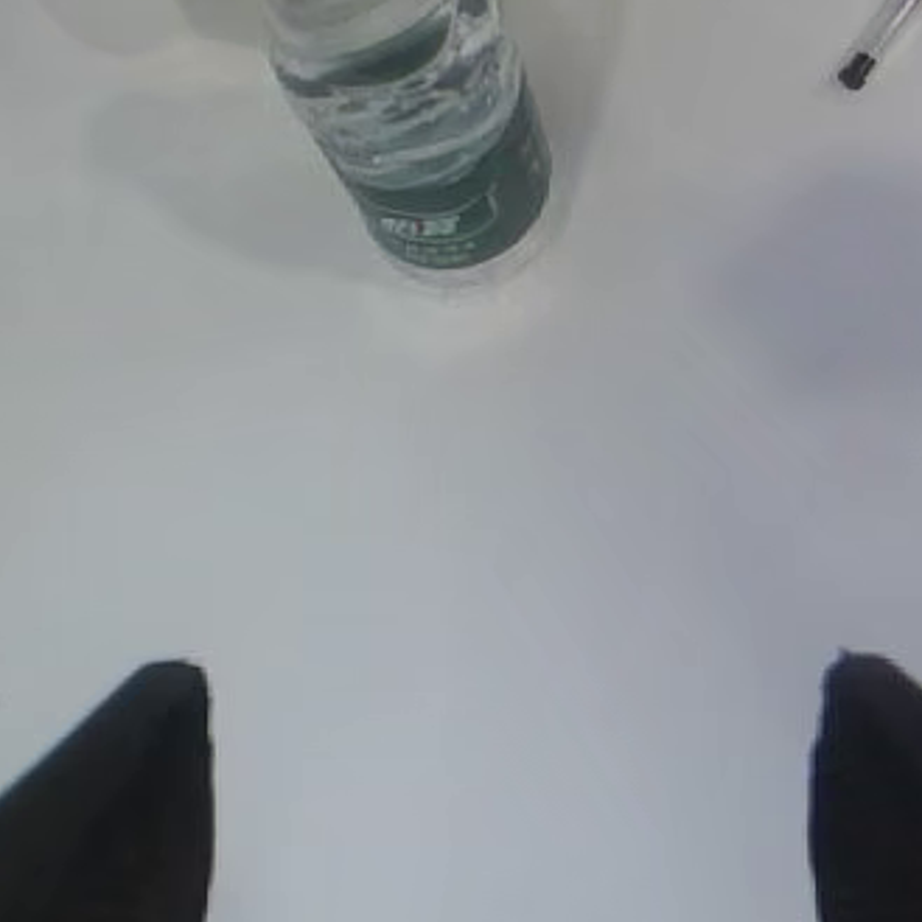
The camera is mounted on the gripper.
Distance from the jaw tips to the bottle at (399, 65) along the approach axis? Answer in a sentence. The bottle at (399, 65) lies ahead of the gripper tips, along the gripper axis, by 8.7 inches.
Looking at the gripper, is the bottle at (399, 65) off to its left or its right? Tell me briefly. The bottle at (399, 65) is positioned to the gripper's left.
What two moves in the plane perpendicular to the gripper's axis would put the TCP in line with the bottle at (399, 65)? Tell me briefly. Move 0.9 inches to the left and 1.2 inches up.
